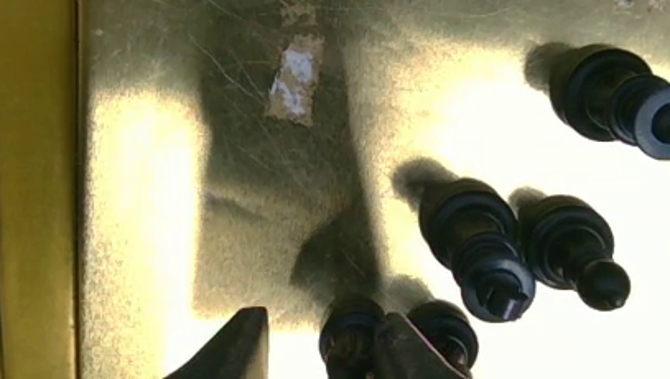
Compute the norm of the vector from the point at (407, 279) to the gold tin at (135, 30). I need it in cm. No need to be exact.
8 centimetres
How much distance separates the camera from the gold tin at (135, 30) (cm)? No need to be exact.
15 centimetres
The point at (647, 243) from the point at (450, 322), distance (cm)? No need to be exact.
5 centimetres
Give me the range from the camera to the point at (407, 279). I need it in cm. No need to be exact.
17 centimetres
Please determine how far apart the point at (402, 147) and the point at (134, 274) are. I need it in cm. No need to be exact.
7 centimetres
